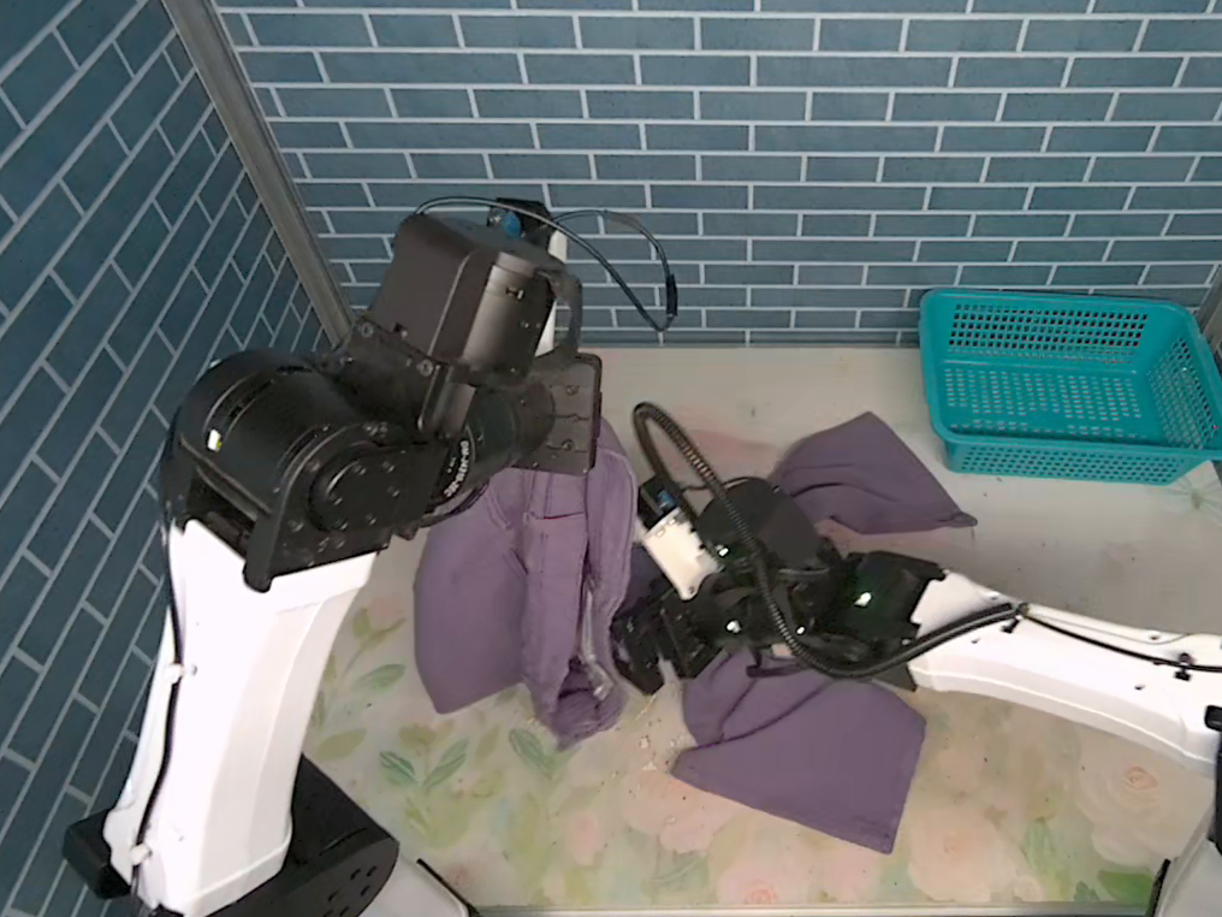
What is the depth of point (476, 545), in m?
0.691
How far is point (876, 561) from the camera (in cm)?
60.4
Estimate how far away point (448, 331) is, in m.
0.365
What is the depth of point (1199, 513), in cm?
106.9
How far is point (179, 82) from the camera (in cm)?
89.4
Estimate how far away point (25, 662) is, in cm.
69.4
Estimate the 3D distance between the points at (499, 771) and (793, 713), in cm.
29.2
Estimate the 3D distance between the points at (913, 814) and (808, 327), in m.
0.646
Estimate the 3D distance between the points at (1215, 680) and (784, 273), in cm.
80.7
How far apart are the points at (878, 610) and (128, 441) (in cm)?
70.1
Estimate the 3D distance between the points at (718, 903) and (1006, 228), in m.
0.831
